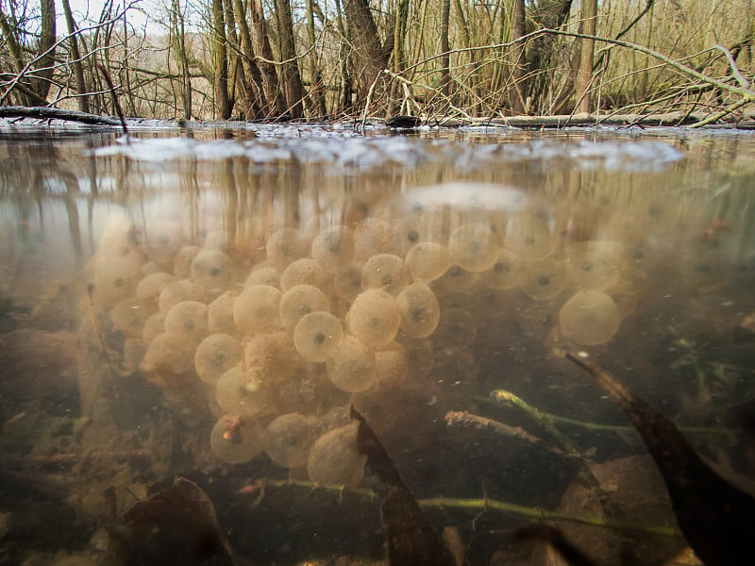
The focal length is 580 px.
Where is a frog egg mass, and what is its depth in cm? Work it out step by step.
Position in the image: (344, 312)
Endpoints: (122, 350), (635, 271)
Span in the image = √((635 - 122)² + (350 - 271)²) = 519 px
Real span ≈ 9.2 cm
Depth = focal length × real span / span in the image = 580 × 9.2 / 519 = 10.3 cm
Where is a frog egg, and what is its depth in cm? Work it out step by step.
Position in the image: (589, 318)
Endpoints: (559, 319), (620, 317)
Span in the image = √((620 - 559)² + (319 - 317)²) = 61 px
Real span ≈ 1.1 cm
Depth = focal length × real span / span in the image = 580 × 1.1 / 61 = 10.5 cm
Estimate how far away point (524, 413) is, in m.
0.085
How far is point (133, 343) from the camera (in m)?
0.092
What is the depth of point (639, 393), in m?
0.088
